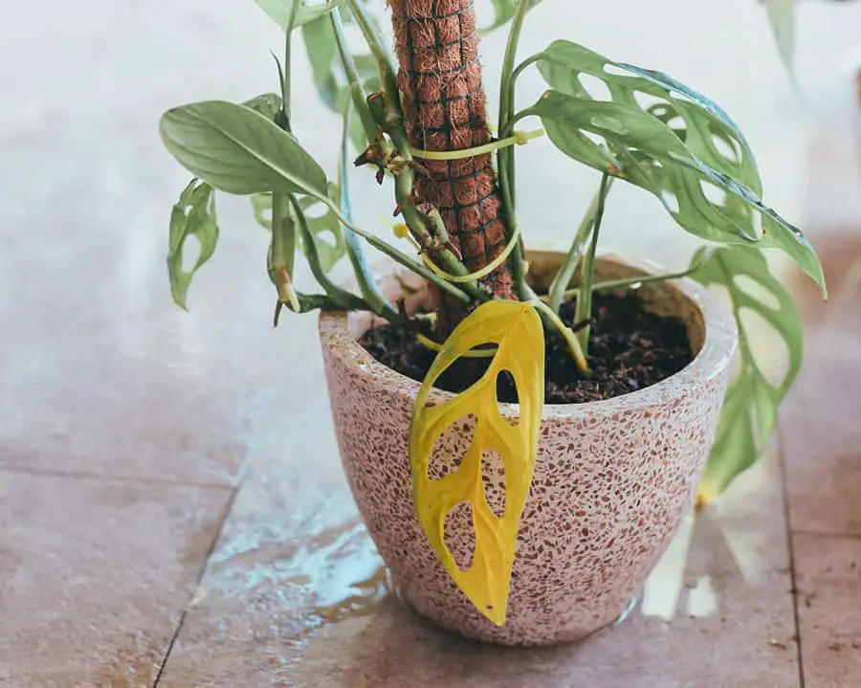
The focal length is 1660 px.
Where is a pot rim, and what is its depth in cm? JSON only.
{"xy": [607, 407], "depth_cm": 77.1}
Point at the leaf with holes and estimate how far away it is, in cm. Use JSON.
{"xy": [487, 435], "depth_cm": 74.1}
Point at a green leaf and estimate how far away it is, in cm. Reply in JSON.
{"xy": [662, 147], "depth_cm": 74.0}
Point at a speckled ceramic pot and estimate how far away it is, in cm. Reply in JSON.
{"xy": [572, 487], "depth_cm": 78.2}
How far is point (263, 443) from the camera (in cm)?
108.4
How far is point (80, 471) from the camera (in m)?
1.05
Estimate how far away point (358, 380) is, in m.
0.80
